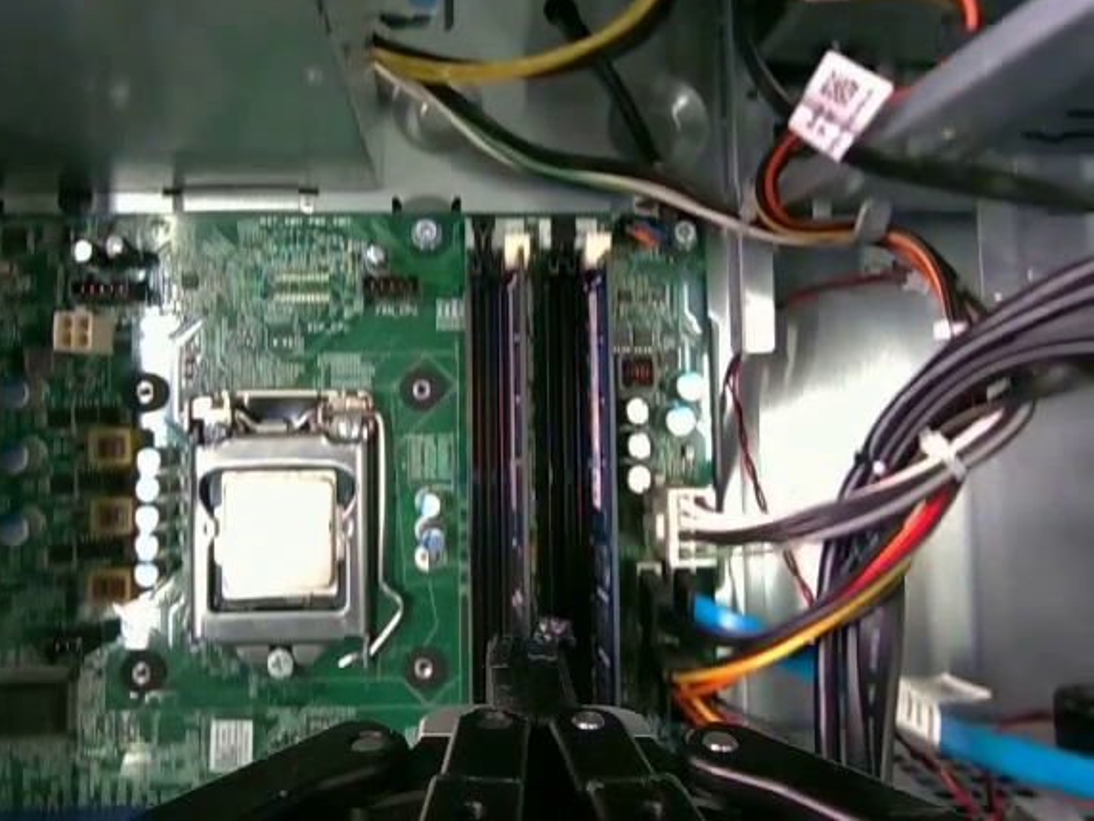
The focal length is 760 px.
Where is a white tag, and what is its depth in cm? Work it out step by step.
Location: (850, 102)
Opposite edges: (806, 89), (868, 123)
Apparent size = sqrt((868 - 806)^2 + (123 - 89)^2) = 71 px
Real size: about 1.3 cm
Depth = focal length * real size / apparent size = 760 * 1.3 / 71 = 13.9 cm
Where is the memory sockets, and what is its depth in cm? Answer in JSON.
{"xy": [509, 439], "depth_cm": 20.5}
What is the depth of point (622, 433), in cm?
20.4
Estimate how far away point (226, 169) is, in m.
0.203
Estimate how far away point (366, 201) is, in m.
0.221
